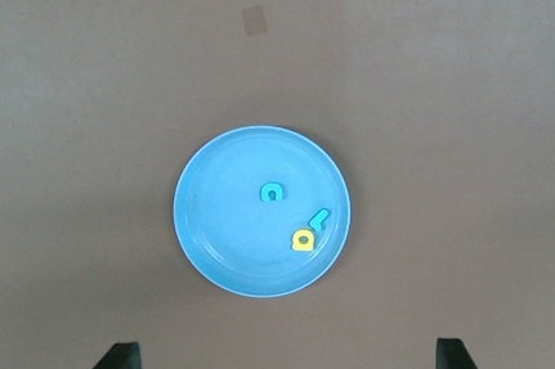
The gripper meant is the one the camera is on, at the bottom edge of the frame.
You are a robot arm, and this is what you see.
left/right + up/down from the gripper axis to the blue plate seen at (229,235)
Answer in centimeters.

9.9 cm to the left, 5.8 cm down

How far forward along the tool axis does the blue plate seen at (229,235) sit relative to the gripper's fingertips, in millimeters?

413 mm

